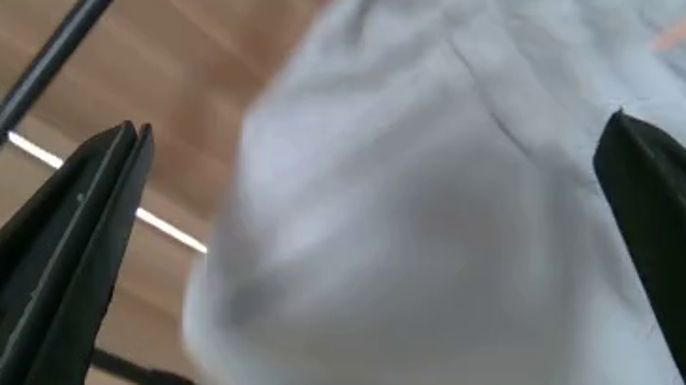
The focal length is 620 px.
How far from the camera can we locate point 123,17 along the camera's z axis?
0.746 metres

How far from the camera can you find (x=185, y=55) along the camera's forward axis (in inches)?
31.69

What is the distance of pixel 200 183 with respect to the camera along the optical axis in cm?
87.9

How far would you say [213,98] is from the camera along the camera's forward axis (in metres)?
0.848

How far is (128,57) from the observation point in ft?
2.516

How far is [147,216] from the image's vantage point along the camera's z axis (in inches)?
33.55

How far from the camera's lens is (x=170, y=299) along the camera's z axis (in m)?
0.917

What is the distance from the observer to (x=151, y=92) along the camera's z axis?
80.1cm

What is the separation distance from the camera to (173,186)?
2.795 ft
